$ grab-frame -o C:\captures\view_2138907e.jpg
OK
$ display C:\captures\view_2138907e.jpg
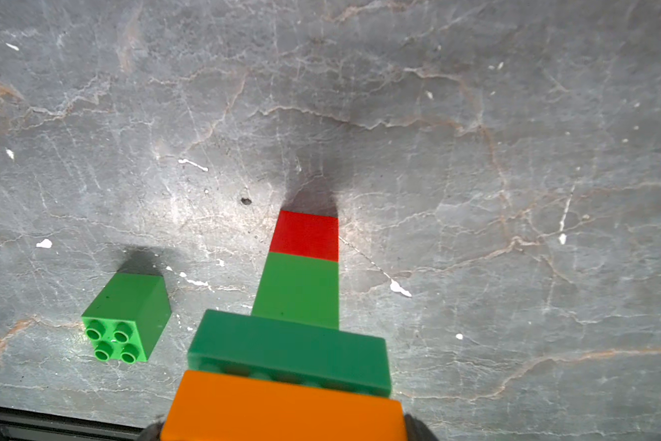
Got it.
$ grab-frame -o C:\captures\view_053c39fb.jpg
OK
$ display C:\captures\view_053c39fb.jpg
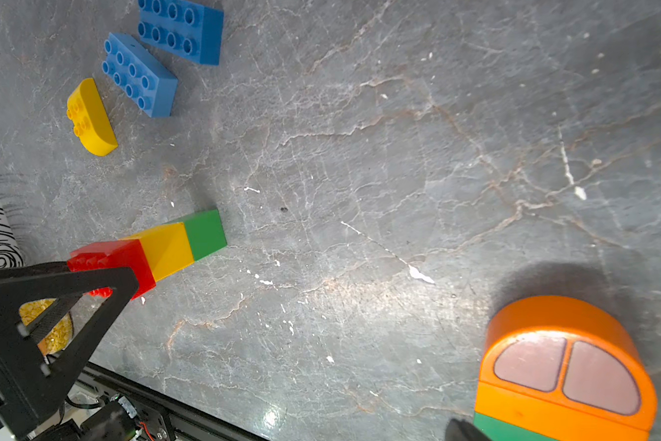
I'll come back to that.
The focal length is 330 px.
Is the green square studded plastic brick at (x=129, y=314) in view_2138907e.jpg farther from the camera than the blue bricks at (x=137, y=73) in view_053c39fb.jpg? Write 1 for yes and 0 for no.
0
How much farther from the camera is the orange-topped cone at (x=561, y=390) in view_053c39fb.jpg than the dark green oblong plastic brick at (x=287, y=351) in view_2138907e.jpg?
50 millimetres
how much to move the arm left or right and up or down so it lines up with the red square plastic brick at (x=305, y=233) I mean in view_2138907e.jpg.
Right by 9 millimetres / up by 21 millimetres
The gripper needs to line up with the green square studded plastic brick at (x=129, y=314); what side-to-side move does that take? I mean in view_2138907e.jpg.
Left by 89 millimetres
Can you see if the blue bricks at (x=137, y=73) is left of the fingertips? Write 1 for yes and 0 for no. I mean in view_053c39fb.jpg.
1
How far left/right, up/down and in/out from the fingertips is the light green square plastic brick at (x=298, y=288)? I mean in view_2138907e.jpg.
Right by 4 millimetres / up by 14 millimetres / forward by 52 millimetres
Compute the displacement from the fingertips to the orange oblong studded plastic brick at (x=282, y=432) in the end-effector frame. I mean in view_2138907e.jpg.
Left by 1 millimetre / up by 10 millimetres / back by 5 millimetres
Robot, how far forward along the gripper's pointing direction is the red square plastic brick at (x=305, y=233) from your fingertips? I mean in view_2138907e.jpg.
88 millimetres
